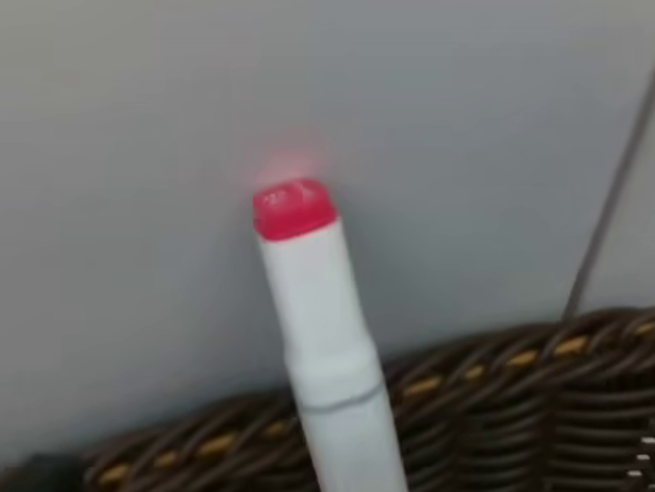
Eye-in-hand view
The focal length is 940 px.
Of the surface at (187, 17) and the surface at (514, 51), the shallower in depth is the surface at (187, 17).
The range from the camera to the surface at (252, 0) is 161 millimeters.
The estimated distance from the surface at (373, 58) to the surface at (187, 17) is 36 millimeters.
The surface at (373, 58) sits 177 millimeters from the camera.
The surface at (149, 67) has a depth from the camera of 166 millimeters.
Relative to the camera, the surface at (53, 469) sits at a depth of 113 millimeters.
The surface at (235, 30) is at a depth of 165 millimeters.
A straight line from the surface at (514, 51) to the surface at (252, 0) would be 55 millimeters long.
